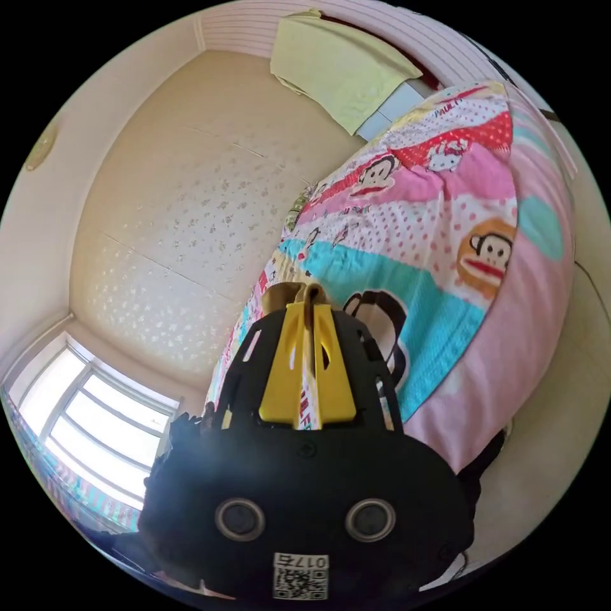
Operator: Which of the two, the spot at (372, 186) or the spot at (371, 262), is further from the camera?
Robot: The spot at (372, 186) is farther.
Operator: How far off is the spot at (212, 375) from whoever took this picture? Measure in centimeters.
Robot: 204.6 centimeters, roughly.
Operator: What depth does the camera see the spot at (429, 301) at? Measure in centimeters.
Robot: Looks like 15.1 centimeters.
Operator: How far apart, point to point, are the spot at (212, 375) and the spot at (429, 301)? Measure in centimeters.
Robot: I'd say 245.7 centimeters.
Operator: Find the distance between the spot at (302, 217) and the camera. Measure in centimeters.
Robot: Depth: 119.9 centimeters.
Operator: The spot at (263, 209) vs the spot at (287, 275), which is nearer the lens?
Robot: The spot at (287, 275), by the look of it.
